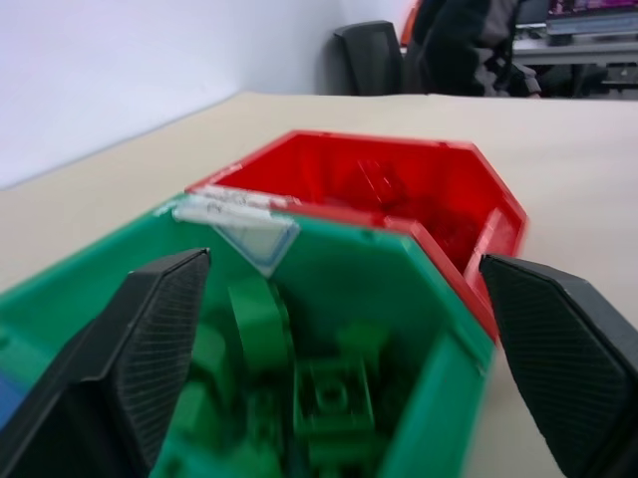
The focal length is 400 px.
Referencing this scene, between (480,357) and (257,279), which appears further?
(257,279)

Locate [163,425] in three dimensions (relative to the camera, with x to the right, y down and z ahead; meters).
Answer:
(-0.029, 0.035, 0.073)

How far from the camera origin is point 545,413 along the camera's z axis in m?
0.07

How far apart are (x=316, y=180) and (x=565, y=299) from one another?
261mm

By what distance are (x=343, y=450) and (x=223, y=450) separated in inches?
2.10

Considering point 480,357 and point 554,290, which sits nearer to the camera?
point 554,290

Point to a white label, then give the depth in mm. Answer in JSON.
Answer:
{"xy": [231, 209], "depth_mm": 204}

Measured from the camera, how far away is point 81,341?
0.06 metres

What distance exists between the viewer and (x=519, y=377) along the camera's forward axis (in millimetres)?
83

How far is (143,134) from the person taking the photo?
2.100ft

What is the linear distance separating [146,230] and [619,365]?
0.20 meters

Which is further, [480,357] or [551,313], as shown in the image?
[480,357]

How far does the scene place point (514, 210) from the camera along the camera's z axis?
0.798ft

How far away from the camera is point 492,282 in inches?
3.83

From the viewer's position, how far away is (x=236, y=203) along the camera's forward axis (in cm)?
20.8

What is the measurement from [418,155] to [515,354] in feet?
0.67

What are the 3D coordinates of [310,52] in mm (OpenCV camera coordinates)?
(-17, -425, 883)

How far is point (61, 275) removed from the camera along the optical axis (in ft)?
0.57
